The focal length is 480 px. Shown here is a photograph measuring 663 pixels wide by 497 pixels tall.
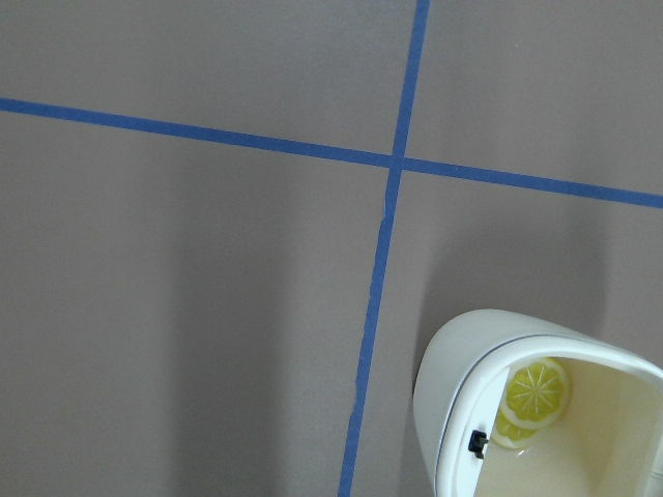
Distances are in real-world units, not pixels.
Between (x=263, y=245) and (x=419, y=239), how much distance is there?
0.407ft

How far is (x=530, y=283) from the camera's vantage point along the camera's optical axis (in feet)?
1.250

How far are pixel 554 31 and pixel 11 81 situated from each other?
0.432 meters

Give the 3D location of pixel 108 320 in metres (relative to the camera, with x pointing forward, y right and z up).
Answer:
(0.388, -0.182, -0.060)

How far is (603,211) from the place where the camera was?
37.8 centimetres

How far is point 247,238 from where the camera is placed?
0.383 m

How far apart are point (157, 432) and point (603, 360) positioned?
1.084 ft

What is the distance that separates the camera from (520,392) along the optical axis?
0.371 metres

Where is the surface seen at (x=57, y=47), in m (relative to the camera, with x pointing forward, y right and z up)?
(0.380, -0.219, 0.159)

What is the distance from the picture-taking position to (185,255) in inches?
15.15

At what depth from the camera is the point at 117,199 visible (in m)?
0.384

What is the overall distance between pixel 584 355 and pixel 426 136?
0.665 ft

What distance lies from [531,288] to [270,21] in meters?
0.295

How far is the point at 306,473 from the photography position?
0.391 m

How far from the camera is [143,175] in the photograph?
1.256 ft

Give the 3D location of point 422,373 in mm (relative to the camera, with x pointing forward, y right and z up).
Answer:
(354, 66, -93)

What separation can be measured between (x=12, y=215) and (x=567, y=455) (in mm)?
474

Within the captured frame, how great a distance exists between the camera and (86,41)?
1.245ft
